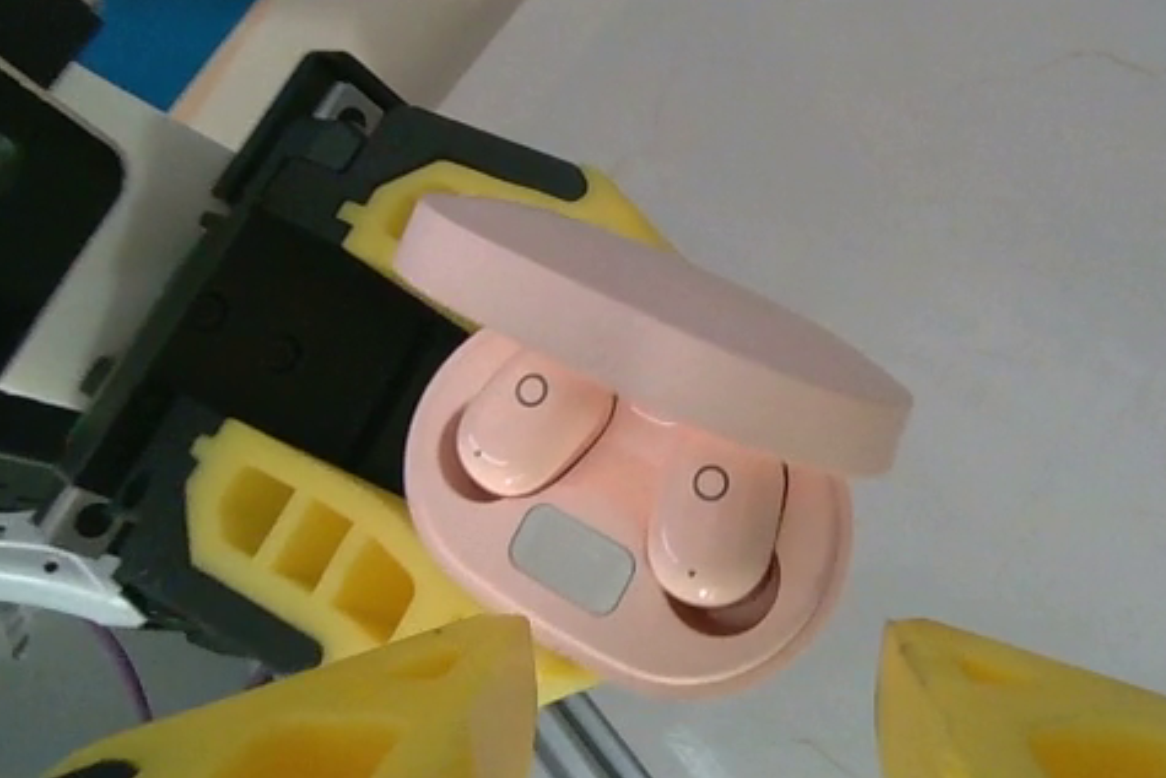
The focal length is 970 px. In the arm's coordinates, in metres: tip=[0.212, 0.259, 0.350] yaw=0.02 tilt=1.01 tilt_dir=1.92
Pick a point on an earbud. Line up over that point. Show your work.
Earbud: pixel (536, 415)
Spot straight below the gripper: (769, 677)
Error right in the image ≈ -0.022 m
Error up in the image ≈ 0.028 m
Image right, in the arm's axes = (cos(yaw), sin(yaw)) = (cos(0.02), sin(0.02)) = (1.000, 0.020)
Image up, in the arm's axes = (-sin(yaw), cos(yaw)) = (-0.020, 1.000)
Move = error right × image right + error up × image up = -0.022 × (1.000, 0.020) + 0.028 × (-0.020, 1.000) = (-0.023, 0.028) m
Target = tip + move = (0.212, 0.259) + (-0.023, 0.028) = (0.189, 0.287) m
Length of the move = √((-0.023)² + 0.028²) = 0.036 m
Lined up to begin with (within 0.02 m)? 0.036 ≥ 0.02, so no
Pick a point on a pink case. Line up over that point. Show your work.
Pink case: pixel (688, 347)
Spot straight below the gripper: (769, 677)
Error right in the image ≈ 0.008 m (measured in the arm's xy plane; from this camera angle, the point appears left of the landing spot)
Error up in the image ≈ 0.024 m
Image right, in the arm's axes = (cos(yaw), sin(yaw)) = (cos(0.02), sin(0.02)) = (1.000, 0.020)
Image up, in the arm's axes = (-sin(yaw), cos(yaw)) = (-0.020, 1.000)
Move = error right × image right + error up × image up = 0.008 × (1.000, 0.020) + 0.024 × (-0.020, 1.000) = (0.008, 0.024) m
Target = tip + move = (0.212, 0.259) + (0.008, 0.024) = (0.220, 0.283) m
Length of the move = √(0.008² + 0.024²) = 0.025 m
Lined up to begin with (within 0.02 m)? 0.025 ≥ 0.02, so no
